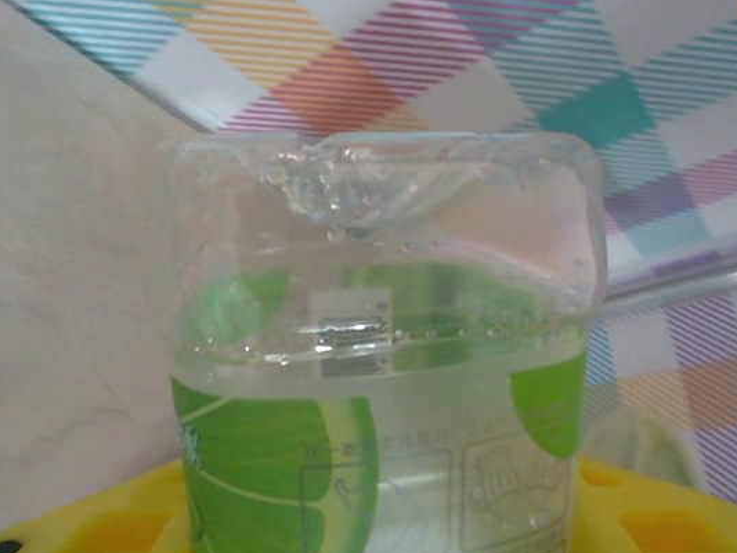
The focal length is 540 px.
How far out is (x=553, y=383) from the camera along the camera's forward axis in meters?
0.067

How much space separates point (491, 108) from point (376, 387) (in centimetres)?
48.6

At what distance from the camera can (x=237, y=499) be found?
0.200 ft

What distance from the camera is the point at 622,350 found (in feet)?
2.658

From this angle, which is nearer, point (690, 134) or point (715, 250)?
point (690, 134)

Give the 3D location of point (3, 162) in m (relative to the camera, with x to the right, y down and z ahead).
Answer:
(-0.247, -0.077, 0.373)

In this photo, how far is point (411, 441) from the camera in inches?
2.36

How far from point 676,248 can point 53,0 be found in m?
0.743

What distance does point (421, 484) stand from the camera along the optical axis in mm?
60

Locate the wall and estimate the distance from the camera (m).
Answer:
(534, 39), 0.432 m

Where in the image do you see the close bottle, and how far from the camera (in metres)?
(383, 400), 0.060 metres

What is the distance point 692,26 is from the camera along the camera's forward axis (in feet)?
1.368

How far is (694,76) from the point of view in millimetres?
460

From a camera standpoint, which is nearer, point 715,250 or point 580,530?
point 580,530

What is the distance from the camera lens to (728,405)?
69.6cm

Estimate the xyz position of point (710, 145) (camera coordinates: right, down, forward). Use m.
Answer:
(0.348, -0.133, 0.537)

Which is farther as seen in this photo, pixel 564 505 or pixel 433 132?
pixel 433 132

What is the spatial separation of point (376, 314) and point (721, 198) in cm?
69.6

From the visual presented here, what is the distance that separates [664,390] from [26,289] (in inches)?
30.29
